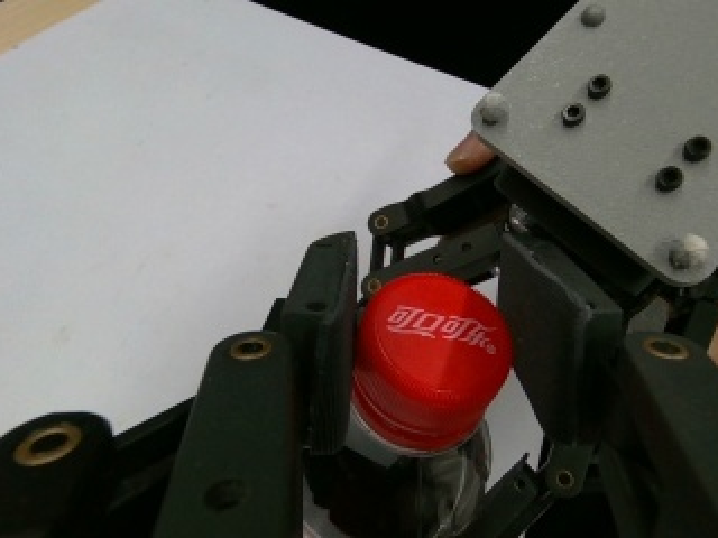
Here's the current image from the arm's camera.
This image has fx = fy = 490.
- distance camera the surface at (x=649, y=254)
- 9.8 centimetres
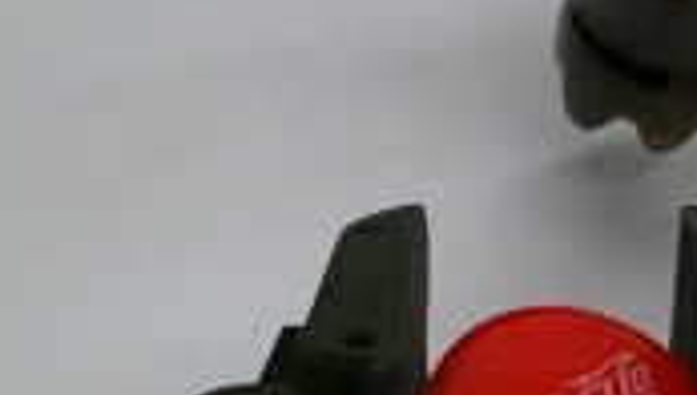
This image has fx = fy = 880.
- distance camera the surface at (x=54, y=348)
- 26.6 centimetres
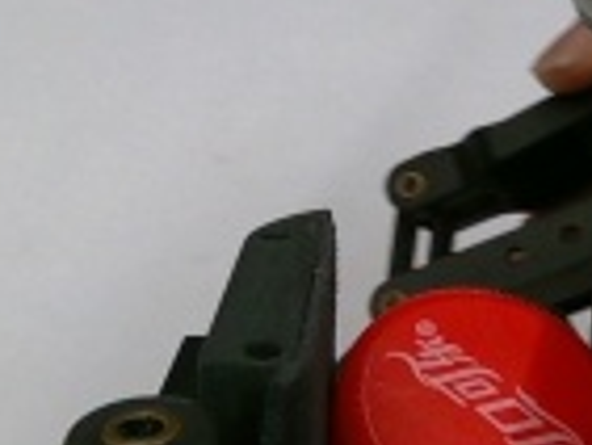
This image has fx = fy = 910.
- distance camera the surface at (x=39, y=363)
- 30.5 centimetres
